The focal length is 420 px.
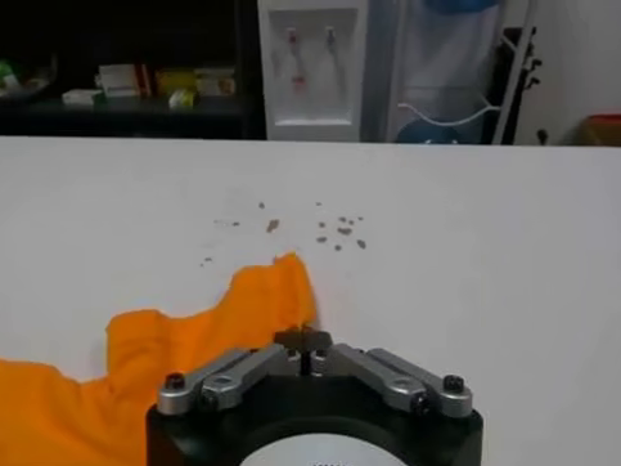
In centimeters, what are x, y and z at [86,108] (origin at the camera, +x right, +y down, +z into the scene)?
(-80.1, -44.4, 144.7)

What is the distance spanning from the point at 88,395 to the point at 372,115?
157.2cm

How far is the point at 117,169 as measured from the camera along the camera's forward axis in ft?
1.322

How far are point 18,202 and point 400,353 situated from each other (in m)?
0.348

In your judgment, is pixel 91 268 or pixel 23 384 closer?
pixel 23 384

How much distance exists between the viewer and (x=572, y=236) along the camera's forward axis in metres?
0.312

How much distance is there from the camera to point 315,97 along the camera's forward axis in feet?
4.248

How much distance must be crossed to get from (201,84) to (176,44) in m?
0.194

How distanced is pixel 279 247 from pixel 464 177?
18.4 cm

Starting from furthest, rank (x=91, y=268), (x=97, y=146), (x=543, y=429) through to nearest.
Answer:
(x=97, y=146), (x=91, y=268), (x=543, y=429)

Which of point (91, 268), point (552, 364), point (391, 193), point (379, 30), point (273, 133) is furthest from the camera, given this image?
point (379, 30)

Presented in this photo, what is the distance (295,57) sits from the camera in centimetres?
121.7

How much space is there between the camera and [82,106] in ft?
4.770

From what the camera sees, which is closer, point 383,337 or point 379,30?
point 383,337

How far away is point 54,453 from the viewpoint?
0.597ft

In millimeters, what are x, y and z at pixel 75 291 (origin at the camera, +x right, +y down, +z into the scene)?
(-158, 39, 269)

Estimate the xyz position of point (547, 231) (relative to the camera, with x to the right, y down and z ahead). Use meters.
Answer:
(0.171, -0.001, 0.318)

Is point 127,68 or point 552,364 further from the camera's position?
point 127,68

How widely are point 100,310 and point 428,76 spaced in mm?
1556

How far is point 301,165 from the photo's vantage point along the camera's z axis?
15.89 inches

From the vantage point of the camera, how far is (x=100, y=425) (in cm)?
19.3

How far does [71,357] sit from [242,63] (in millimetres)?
1292

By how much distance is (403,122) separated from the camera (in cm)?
152.5
